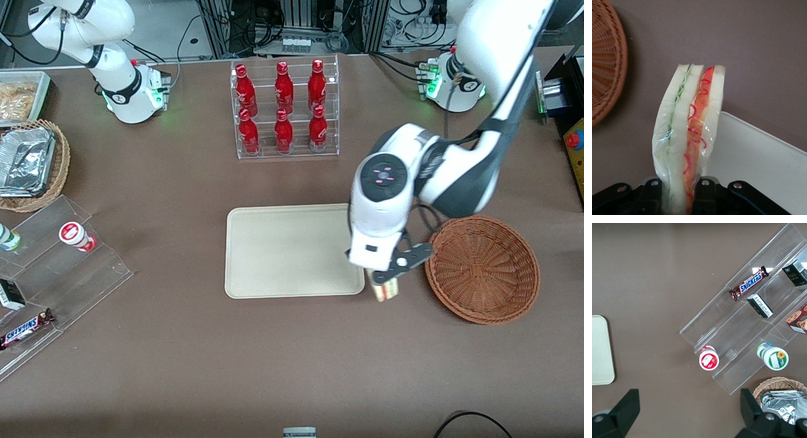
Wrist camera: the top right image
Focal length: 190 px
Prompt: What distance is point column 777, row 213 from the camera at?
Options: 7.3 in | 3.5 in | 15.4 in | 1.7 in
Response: 3.5 in

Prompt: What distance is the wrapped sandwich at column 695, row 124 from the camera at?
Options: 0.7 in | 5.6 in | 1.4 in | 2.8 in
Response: 5.6 in

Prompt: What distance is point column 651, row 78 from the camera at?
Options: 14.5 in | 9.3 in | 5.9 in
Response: 14.5 in

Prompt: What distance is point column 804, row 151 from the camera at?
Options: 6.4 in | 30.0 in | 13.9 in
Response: 13.9 in

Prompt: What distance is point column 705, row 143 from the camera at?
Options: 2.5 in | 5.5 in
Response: 5.5 in

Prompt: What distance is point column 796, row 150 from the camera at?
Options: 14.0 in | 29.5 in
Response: 14.0 in

